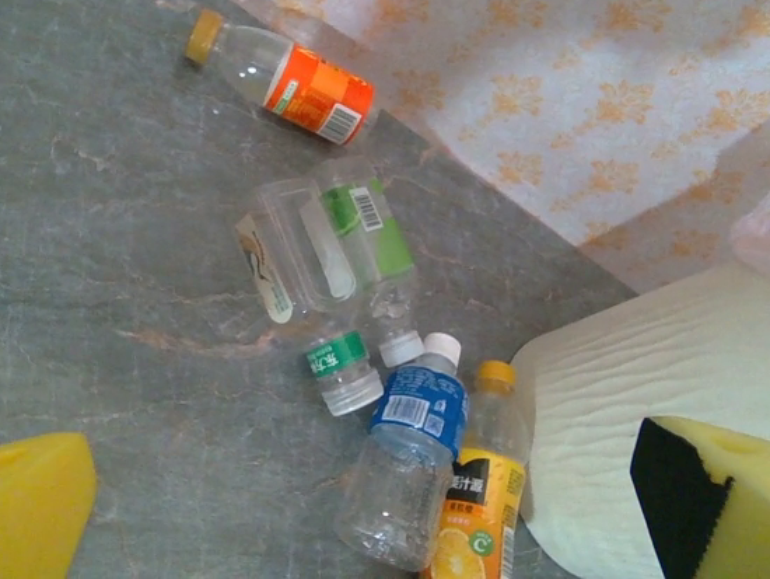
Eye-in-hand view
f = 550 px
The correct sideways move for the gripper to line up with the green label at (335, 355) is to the left.
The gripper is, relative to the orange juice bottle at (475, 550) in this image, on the left.
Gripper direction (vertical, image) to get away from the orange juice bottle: up.
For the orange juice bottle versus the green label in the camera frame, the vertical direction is down.
